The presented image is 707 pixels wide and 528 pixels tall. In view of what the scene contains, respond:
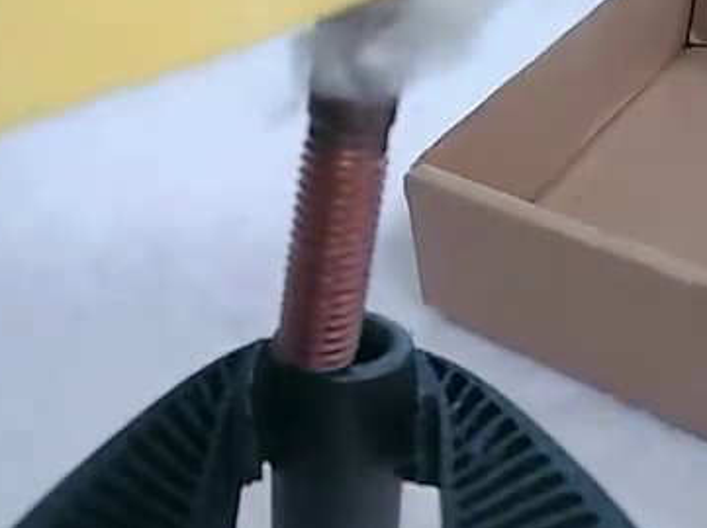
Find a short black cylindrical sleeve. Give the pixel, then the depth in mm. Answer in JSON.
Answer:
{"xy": [333, 489], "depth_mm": 118}

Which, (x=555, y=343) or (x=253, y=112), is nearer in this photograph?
(x=555, y=343)

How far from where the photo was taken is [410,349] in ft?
0.391

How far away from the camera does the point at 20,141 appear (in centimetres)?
31.1

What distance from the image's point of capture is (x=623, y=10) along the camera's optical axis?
0.799ft

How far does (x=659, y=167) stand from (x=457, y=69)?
0.303 ft

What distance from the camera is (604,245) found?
0.504 ft

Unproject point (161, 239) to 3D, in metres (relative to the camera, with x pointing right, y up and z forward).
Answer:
(-0.055, 0.007, 0.255)

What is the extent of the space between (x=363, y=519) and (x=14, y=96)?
0.269 ft

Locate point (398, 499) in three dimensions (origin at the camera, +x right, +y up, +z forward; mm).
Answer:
(6, -33, 125)

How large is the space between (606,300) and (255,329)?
9.4 cm

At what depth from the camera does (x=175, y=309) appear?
0.756 ft

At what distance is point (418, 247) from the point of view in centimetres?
19.0

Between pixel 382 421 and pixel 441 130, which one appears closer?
pixel 382 421

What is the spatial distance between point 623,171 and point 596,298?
94 millimetres

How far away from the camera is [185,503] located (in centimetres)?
9.7

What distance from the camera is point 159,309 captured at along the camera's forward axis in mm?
231

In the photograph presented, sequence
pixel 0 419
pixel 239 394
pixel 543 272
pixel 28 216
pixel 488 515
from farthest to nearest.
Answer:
pixel 28 216 > pixel 0 419 > pixel 543 272 > pixel 239 394 > pixel 488 515
